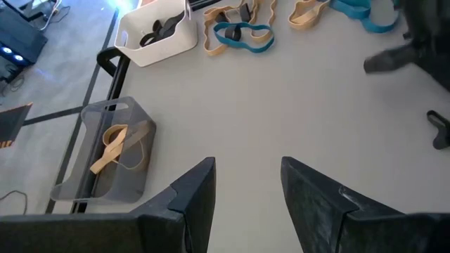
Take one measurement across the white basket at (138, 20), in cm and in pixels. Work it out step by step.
True span ≈ 20.3 cm
Edges: (115, 46), (191, 17)
Span in pixels = √((191 − 115)² + (46 − 17)²) = 81 px
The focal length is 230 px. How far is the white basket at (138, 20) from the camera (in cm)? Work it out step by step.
Distance from the camera = focal length × true span ÷ span in pixels = 230 × 20.3 ÷ 81 = 57.6 cm
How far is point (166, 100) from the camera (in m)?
0.516
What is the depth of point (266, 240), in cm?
32.0
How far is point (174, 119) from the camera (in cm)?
48.2
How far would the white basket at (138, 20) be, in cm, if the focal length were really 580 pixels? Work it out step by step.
Distance from the camera = focal length × true span ÷ span in pixels = 580 × 20.3 ÷ 81 = 145.4 cm
